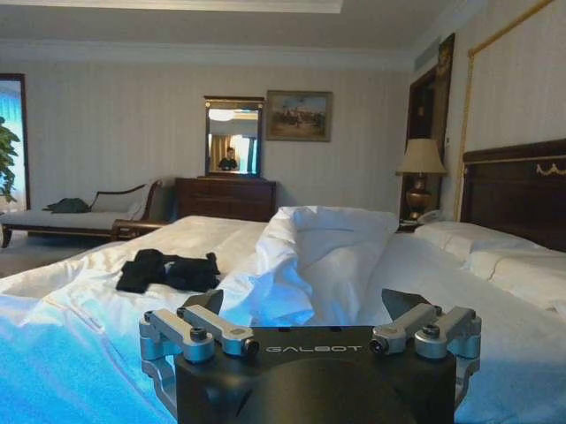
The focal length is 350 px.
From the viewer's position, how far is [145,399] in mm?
810

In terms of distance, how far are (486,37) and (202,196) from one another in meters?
2.961

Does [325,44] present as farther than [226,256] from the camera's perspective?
Yes

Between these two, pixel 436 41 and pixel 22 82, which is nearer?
pixel 436 41

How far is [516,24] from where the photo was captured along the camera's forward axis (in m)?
2.120

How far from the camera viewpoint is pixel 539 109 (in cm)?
187.1

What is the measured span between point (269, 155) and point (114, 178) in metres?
1.990

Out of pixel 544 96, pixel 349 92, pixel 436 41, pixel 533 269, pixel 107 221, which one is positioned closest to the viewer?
pixel 533 269

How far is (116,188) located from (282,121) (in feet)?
7.446

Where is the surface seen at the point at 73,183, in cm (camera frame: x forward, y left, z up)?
(442.7, 269.7, 43.8)

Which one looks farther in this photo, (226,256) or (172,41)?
(172,41)

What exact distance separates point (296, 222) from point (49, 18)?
12.979 ft

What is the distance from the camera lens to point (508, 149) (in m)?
2.025

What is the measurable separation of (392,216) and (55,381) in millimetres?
1686

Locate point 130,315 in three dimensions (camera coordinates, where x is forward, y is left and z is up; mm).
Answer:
(890, 395, -253)

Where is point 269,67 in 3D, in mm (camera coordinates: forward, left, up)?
(4168, 184, 1802)

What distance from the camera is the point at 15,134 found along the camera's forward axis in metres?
4.898

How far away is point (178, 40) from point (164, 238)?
319.2cm

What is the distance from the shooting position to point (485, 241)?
1.749 meters

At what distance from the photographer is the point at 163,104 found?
427.0 centimetres

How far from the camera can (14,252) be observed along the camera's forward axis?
12.010 ft

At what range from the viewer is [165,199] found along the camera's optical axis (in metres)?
3.950

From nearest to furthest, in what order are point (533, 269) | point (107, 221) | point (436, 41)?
point (533, 269), point (436, 41), point (107, 221)
